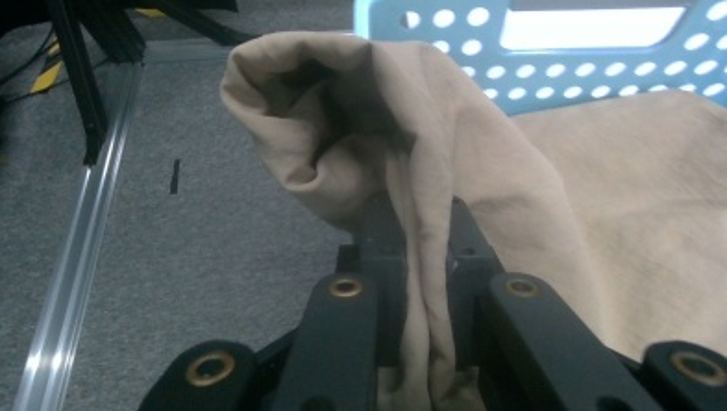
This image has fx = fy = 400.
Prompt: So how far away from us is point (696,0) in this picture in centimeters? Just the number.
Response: 17

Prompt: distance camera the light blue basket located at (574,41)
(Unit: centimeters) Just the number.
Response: 18

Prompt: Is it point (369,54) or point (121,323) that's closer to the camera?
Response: point (369,54)

